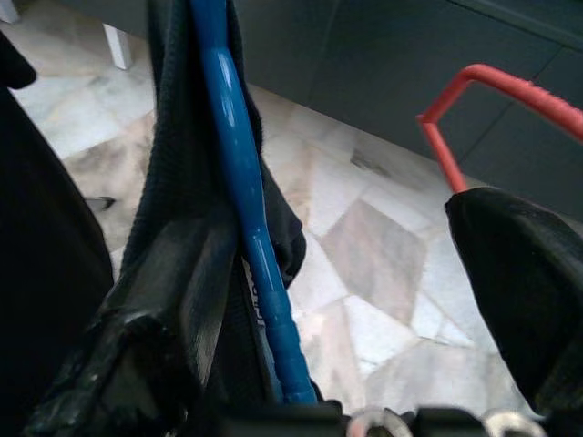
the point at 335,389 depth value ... 79.8 centimetres
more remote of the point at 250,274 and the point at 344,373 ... the point at 344,373
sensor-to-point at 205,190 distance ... 10.2 centimetres
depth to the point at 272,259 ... 11.1 centimetres
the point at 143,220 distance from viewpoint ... 8.6 centimetres
